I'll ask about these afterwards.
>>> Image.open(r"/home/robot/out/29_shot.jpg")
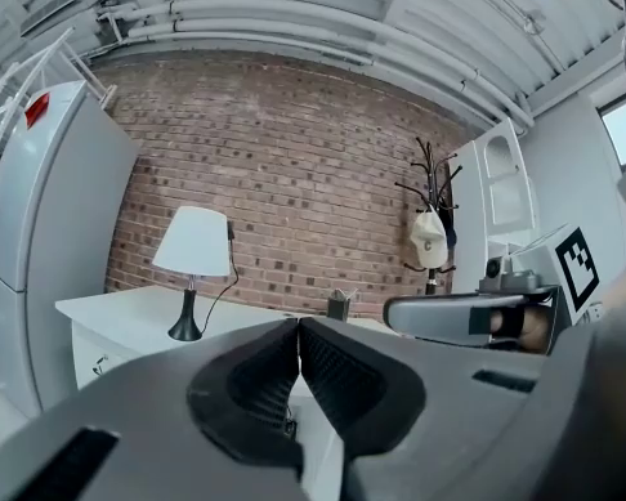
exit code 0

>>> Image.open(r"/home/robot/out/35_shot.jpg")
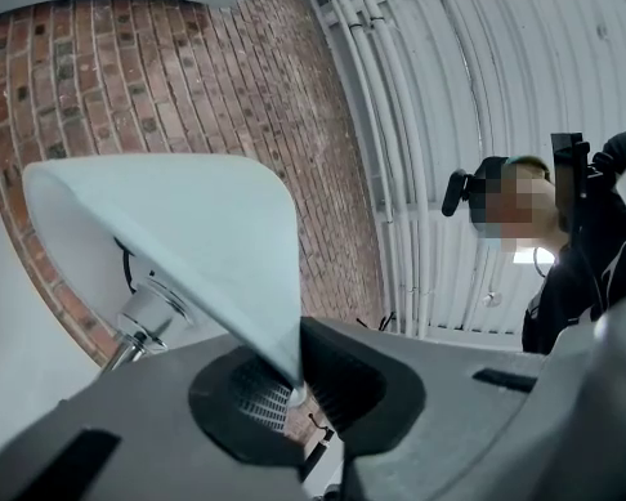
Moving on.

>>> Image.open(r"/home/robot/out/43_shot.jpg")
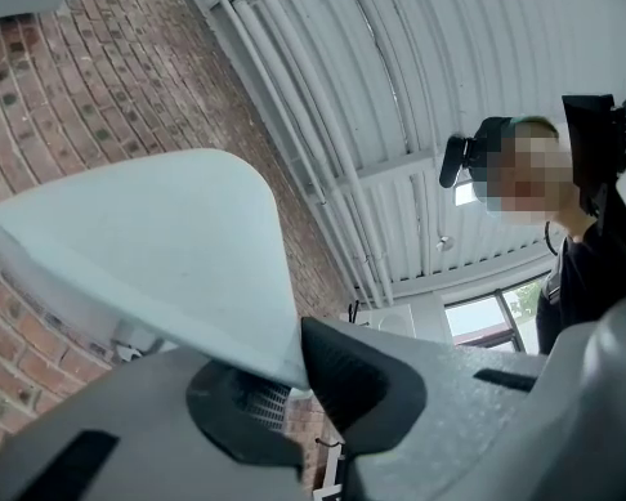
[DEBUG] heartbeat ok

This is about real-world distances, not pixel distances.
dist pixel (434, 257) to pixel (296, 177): 2094 millimeters
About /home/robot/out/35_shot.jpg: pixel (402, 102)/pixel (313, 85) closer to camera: pixel (313, 85)
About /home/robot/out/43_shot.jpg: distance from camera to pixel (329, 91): 1231 millimeters
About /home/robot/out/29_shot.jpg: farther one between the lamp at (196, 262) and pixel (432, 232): pixel (432, 232)
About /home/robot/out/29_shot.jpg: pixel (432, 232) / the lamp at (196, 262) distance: 935 millimeters
